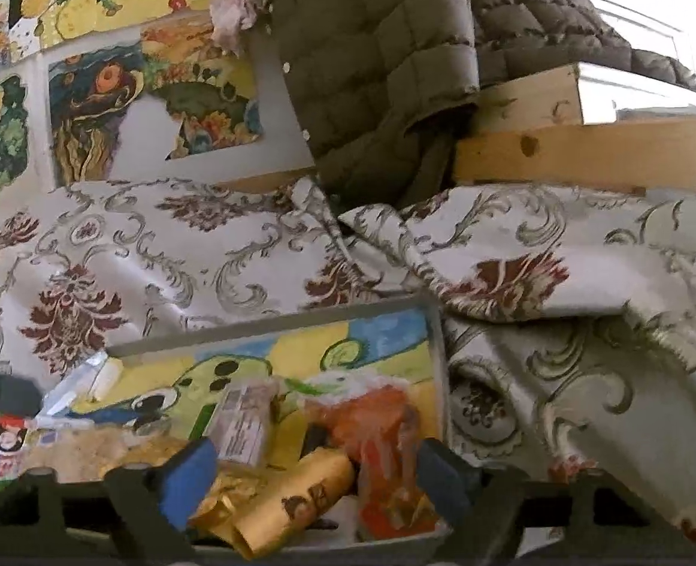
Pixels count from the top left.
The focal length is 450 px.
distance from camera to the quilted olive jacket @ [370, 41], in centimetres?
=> About 62.1 cm
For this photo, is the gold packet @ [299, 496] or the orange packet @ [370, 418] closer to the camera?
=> The gold packet
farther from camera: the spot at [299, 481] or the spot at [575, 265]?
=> The spot at [575, 265]
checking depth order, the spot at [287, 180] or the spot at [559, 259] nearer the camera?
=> The spot at [559, 259]
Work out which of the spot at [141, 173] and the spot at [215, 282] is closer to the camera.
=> The spot at [215, 282]
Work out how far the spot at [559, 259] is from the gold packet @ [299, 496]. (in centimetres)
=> About 19.1 cm
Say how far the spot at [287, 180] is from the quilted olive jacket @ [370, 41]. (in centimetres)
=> About 43.3 cm
